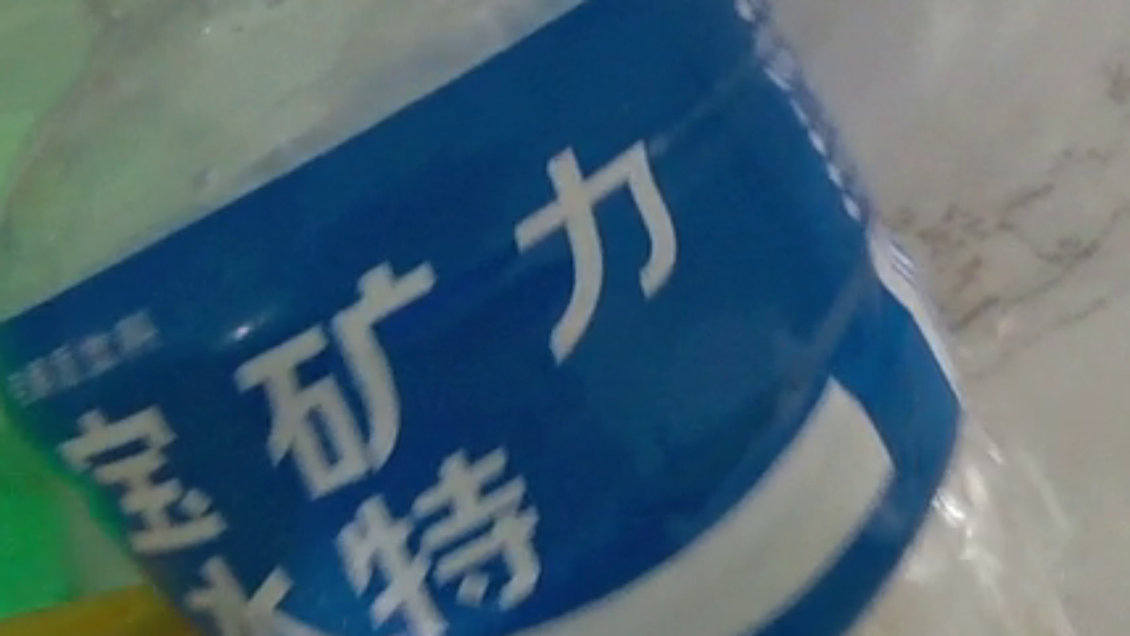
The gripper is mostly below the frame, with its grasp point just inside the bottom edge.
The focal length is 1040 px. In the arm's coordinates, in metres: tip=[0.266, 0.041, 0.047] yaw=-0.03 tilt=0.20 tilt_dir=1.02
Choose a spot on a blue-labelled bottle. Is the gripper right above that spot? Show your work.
Blue-labelled bottle: pixel (487, 434)
Going straight down, the gripper lands at: (701, 443)
Gap right in the image ≈ -0.017 m
Gap up in the image ≈ 0.031 m
Image right, in the arm's axes = (cos(yaw), sin(yaw)) = (cos(-0.03), sin(-0.03)) = (1.000, -0.030)
Image up, in the arm's axes = (-sin(yaw), cos(yaw)) = (0.030, 1.000)
Move = gap right · image right + gap up · image up = -0.017 · (1.000, -0.030) + 0.031 · (0.030, 1.000) = (-0.016, 0.032) m
Target = tip + move = (0.266, 0.041) + (-0.016, 0.032) = (0.250, 0.073) m
Length of the move = √((-0.016)² + 0.032²) = 0.036 m
Lined up (within 0.02 m)? 0.036 ≥ 0.02, so no
